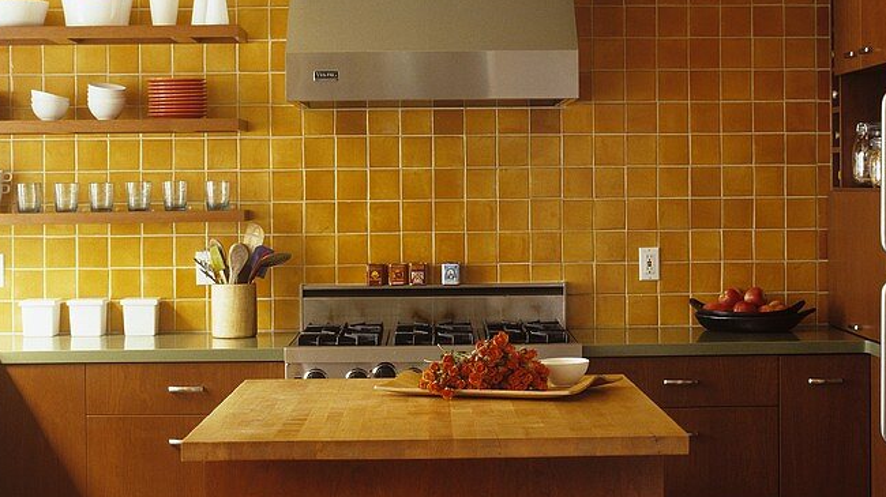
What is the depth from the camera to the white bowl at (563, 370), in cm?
372.9
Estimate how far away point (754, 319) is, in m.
5.203
